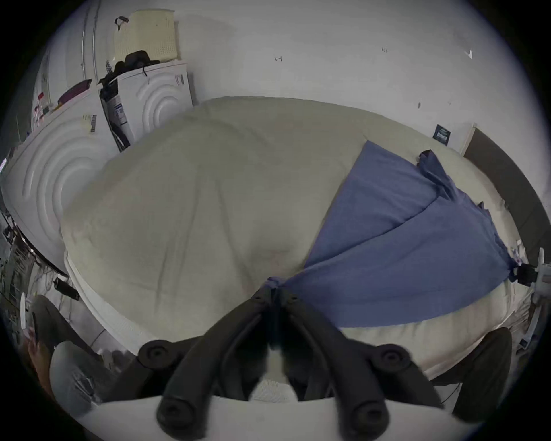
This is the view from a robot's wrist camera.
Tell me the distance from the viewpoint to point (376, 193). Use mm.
238 mm.
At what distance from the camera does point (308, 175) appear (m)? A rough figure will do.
0.27 m.
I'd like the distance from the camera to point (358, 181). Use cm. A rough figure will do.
26 cm.
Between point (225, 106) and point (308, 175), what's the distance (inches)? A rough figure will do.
25 in.
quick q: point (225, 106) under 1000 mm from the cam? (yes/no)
Yes.
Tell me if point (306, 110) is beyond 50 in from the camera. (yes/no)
No.
